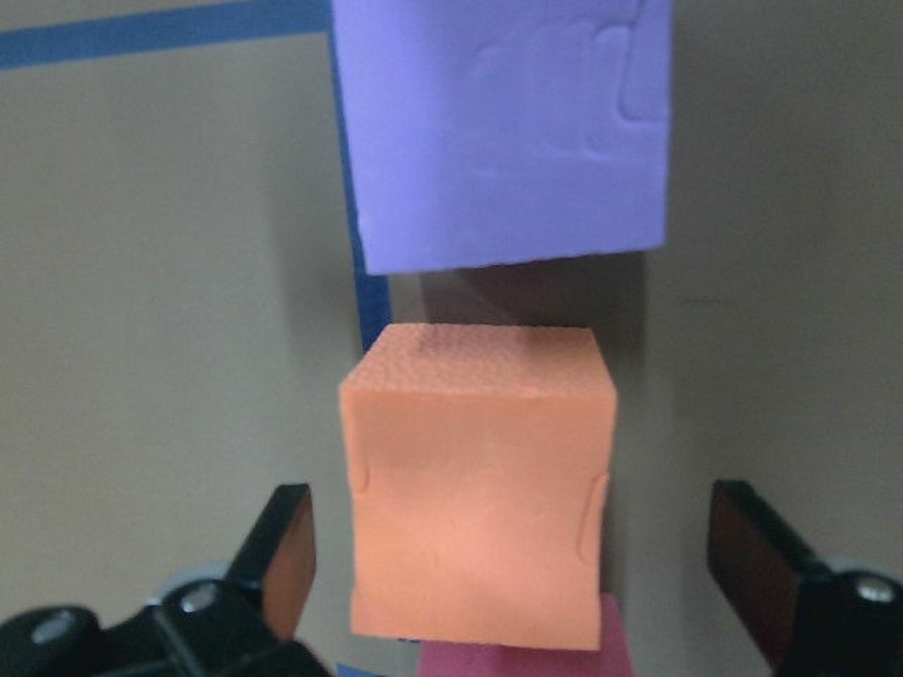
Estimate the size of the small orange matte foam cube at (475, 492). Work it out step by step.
Actual span ≈ 7.7 cm
Endpoints: (471, 643), (480, 325)
Apparent span = √((480 - 471)² + (643 - 325)²) = 318 px
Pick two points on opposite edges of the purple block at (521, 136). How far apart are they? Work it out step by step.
Actual span ≈ 5.1 cm
Endpoints: (349, 136), (668, 136)
Apparent span = 668 - 349 = 319 px
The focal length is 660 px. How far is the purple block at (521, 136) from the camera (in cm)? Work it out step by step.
Depth = focal length · actual span / apparent span = 660 · 5.1 / 319 = 10.6 cm
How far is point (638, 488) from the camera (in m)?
0.203
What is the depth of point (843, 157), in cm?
17.3
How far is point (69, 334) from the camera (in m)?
0.208
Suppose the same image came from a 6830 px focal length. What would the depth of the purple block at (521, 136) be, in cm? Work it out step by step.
Depth = focal length · actual span / apparent span = 6830 · 5.1 / 319 = 109.2 cm
